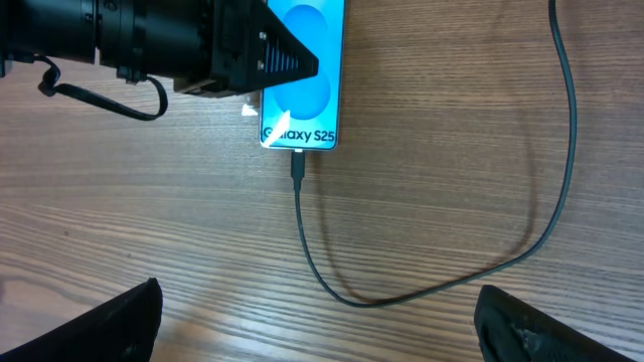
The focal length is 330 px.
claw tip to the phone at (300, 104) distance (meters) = 0.21
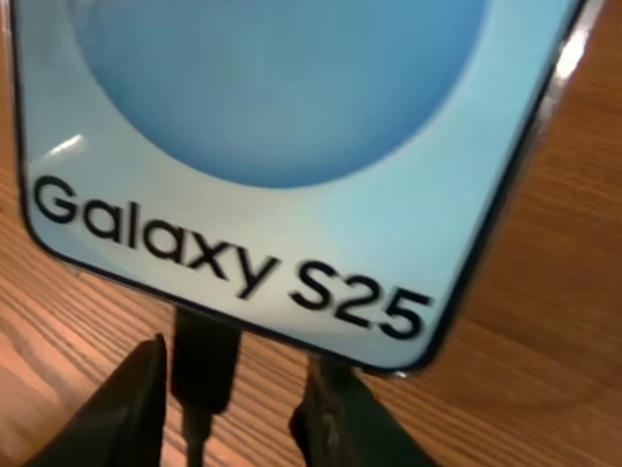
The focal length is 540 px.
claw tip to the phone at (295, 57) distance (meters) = 0.06
